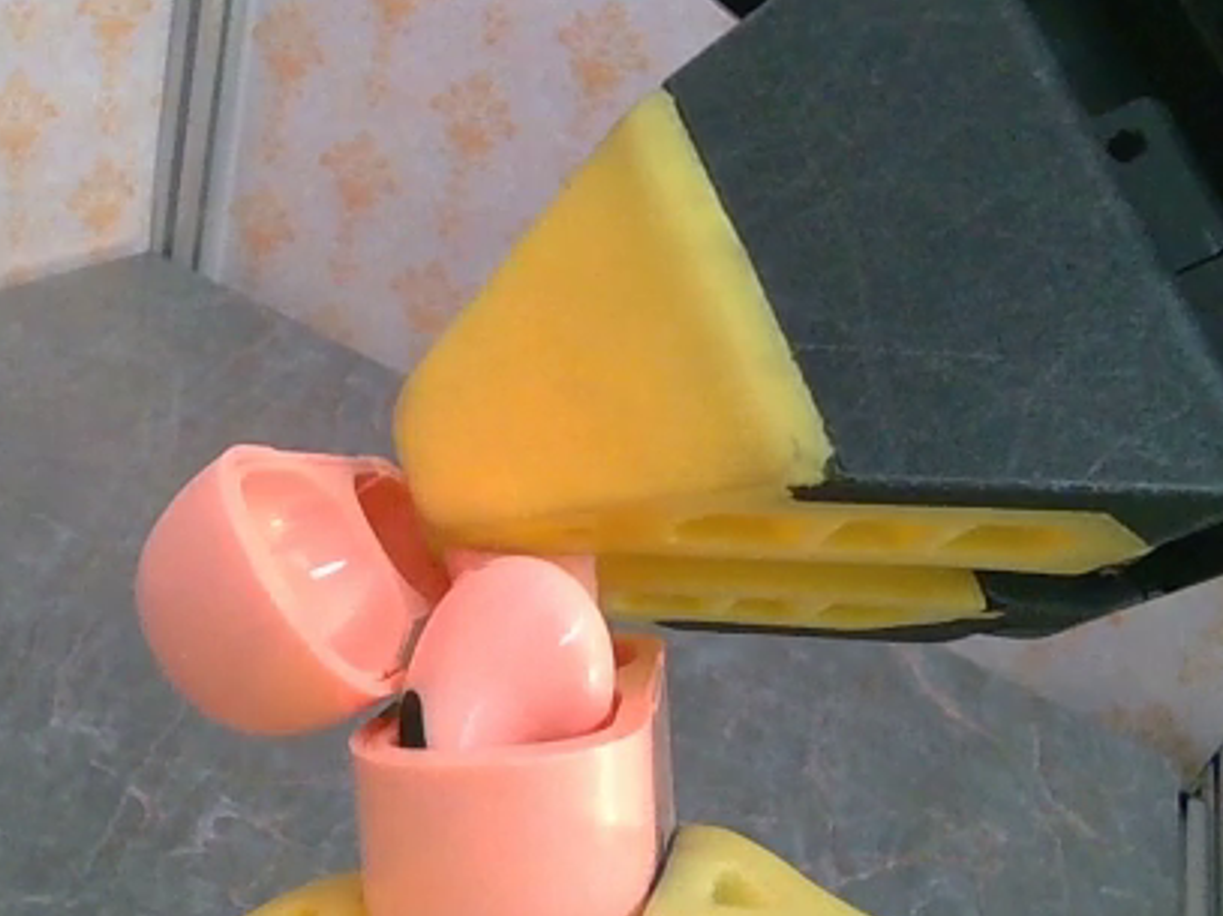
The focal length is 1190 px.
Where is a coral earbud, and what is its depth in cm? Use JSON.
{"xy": [515, 665], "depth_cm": 8.1}
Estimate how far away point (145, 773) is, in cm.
43.1
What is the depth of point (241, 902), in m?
0.395
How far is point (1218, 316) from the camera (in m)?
0.096
